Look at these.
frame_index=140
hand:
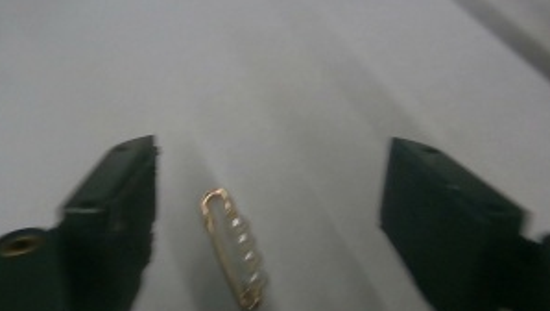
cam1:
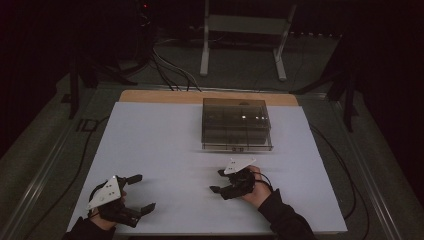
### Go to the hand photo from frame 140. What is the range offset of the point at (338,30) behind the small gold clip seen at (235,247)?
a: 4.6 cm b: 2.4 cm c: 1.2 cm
a

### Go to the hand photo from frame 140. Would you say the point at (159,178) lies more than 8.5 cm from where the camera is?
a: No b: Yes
b

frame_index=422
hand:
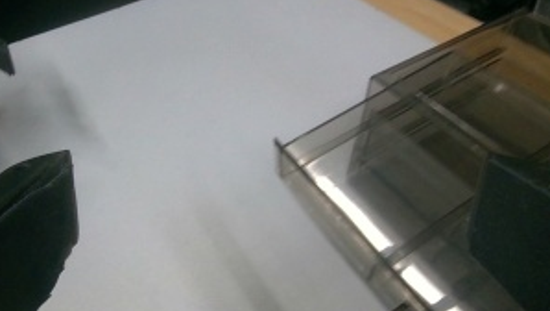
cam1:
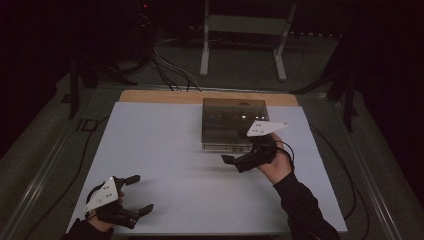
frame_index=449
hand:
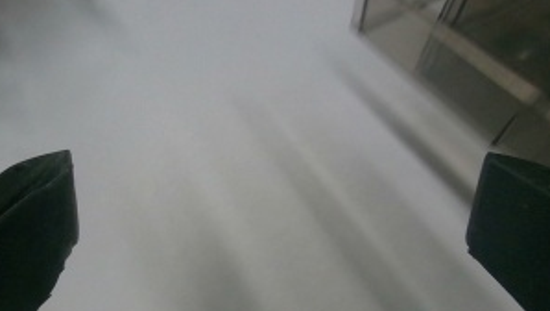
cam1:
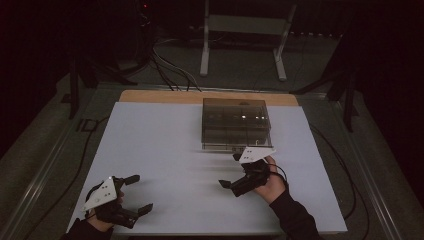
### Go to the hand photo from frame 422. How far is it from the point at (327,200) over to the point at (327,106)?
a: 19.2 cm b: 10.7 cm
a

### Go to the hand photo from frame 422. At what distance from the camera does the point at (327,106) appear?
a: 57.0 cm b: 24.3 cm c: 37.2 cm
c

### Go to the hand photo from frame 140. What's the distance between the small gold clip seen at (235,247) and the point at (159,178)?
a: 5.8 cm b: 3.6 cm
b

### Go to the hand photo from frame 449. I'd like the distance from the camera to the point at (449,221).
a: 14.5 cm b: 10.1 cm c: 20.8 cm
c

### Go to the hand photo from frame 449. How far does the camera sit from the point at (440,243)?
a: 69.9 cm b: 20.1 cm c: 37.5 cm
b

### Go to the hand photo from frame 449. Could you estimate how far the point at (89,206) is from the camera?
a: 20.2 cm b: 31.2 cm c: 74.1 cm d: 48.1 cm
a

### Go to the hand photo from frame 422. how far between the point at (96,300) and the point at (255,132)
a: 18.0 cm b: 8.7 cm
a

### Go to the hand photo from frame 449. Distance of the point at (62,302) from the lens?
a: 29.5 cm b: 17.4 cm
b

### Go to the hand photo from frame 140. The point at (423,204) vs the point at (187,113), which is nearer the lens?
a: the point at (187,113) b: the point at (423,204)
b

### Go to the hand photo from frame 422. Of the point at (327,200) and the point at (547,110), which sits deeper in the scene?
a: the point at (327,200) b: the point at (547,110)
b

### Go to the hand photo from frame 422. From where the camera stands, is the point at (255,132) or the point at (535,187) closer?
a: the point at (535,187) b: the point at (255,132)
a

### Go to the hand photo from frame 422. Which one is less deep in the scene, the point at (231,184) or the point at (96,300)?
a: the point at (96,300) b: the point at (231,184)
a

